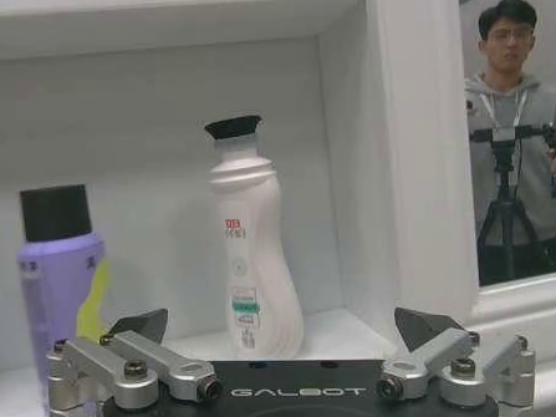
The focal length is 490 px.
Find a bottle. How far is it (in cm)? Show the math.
Location: (62, 264)
Edges: (23, 295), (108, 282)
Size in the image = √((108 − 23)² + (295 − 282)²) = 86 px
Real size ≈ 4.4 cm
Distance = focal length × real size ÷ size in the image = 490 × 4.4 ÷ 86 = 25.1 cm
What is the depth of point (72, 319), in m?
0.25
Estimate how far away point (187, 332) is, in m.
0.36
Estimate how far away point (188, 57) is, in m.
0.34
